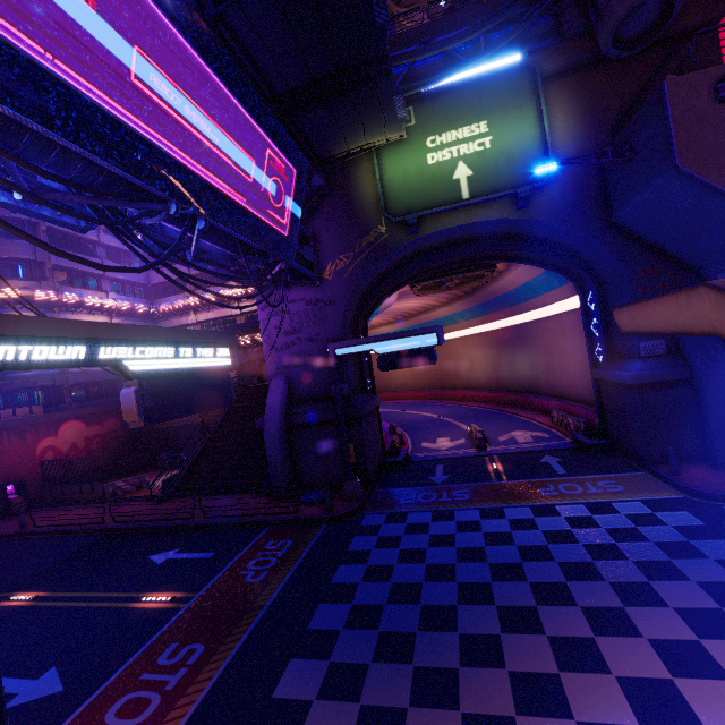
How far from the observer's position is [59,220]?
343 inches

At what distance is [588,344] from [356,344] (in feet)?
44.8

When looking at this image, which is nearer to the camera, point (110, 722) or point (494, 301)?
point (110, 722)

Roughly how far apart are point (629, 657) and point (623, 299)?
14.4 metres

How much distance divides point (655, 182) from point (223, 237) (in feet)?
48.6

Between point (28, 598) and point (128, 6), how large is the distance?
1733cm

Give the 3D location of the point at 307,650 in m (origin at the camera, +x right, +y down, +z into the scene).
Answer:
(-1.25, 6.56, 8.24)

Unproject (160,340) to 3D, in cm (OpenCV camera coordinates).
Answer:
(-357, -39, 641)

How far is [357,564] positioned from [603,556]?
7043 millimetres

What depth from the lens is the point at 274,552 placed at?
1314 cm

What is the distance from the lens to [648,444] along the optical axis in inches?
611

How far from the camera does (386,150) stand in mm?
17547

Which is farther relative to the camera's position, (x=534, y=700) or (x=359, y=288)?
(x=359, y=288)

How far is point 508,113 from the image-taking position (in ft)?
53.2

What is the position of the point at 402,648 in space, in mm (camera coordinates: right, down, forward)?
(876, 6229, 7895)

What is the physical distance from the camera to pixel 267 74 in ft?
37.6

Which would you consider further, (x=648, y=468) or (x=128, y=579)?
(x=648, y=468)

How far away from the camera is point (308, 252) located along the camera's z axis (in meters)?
17.8

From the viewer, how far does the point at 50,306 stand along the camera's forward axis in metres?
27.8

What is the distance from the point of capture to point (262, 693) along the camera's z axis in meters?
7.29

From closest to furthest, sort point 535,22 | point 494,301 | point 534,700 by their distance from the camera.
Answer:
1. point 534,700
2. point 535,22
3. point 494,301

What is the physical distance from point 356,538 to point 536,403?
75.7 ft

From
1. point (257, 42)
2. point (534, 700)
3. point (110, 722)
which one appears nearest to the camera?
point (534, 700)
